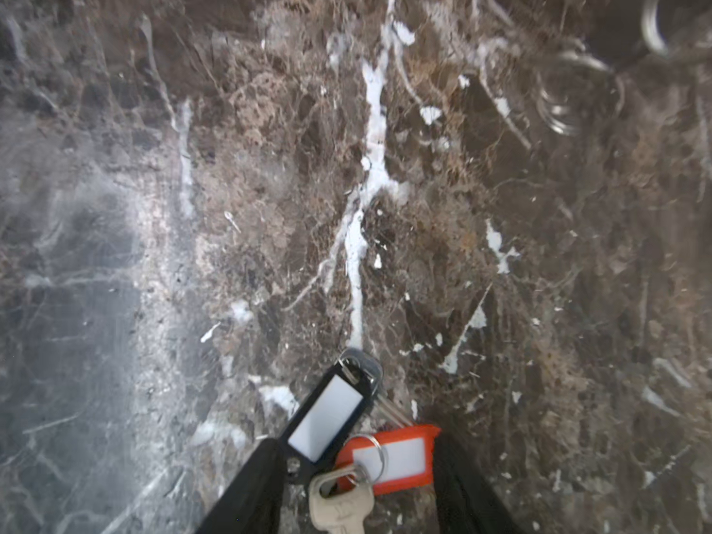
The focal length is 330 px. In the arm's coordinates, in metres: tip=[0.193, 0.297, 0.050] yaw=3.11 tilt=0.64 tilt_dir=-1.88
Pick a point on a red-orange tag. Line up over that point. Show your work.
Red-orange tag: pixel (407, 444)
Going straight down, the gripper lands at: (335, 415)
Gap right in the picture ~ 0.030 m
Gap up in the picture ~ -0.013 m
Picture right, in the arm's axes = (cos(yaw), sin(yaw)) = (cos(3.11), sin(3.11)) = (-1.000, 0.032)
Picture up, in the arm's axes = (-sin(yaw), cos(yaw)) = (-0.032, -1.000)
Move = gap right * picture right + gap up * picture up = 0.030 * (-1.000, 0.032) + (-0.013) * (-0.032, -1.000) = (-0.030, 0.014) m
Target = tip + move = (0.193, 0.297) + (-0.030, 0.014) = (0.163, 0.311) m
Length of the move = sqrt((-0.030)**2 + 0.014**2) = 0.033 m
Lined up before moving (within 0.02 m)? 0.033 >= 0.02, so no
